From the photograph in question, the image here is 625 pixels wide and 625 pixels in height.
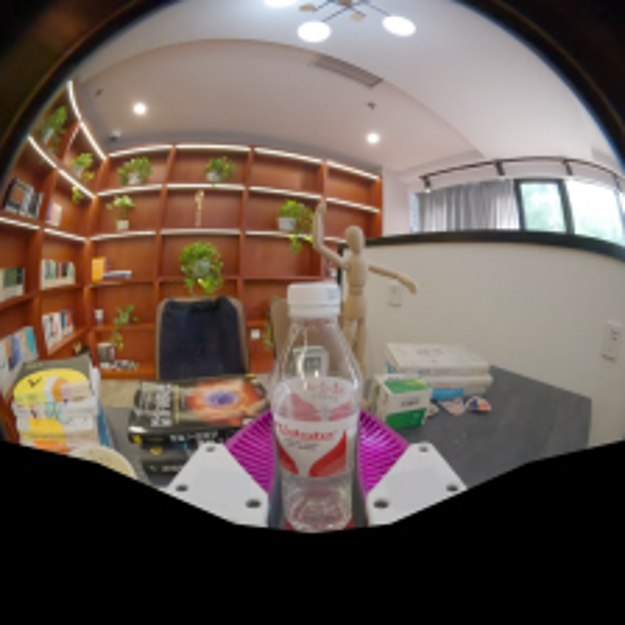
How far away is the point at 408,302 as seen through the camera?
957 mm

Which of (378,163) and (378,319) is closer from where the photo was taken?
(378,319)

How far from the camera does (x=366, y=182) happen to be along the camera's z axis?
271.9cm

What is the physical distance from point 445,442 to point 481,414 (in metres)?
0.135

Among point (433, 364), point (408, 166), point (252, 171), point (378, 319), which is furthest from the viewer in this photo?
point (408, 166)

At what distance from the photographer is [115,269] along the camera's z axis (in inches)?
67.97

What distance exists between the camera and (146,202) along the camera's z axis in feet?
5.666

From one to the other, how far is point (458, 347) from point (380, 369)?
1.963 ft

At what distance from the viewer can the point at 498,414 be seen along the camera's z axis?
0.349 meters

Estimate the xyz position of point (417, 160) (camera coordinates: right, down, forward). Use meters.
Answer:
(1.223, -1.787, 2.279)

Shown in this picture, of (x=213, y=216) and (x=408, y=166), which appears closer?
(x=213, y=216)

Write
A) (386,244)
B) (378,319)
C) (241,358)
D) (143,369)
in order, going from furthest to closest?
(143,369) > (378,319) > (386,244) > (241,358)

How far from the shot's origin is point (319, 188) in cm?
237.2

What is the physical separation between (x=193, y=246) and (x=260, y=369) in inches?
51.32

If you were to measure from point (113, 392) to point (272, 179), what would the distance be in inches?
101.62

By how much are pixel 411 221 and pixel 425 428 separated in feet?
10.064

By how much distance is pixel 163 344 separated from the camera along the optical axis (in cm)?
79.1

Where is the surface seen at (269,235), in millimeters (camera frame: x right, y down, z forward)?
(-437, -749, 2306)

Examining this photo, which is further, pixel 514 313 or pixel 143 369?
pixel 143 369

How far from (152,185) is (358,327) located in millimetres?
2270

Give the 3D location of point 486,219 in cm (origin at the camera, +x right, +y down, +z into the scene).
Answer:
(188.8, -101.0, 200.4)

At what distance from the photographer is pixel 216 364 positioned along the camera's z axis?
2.708 ft

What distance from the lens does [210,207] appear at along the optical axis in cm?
202.0
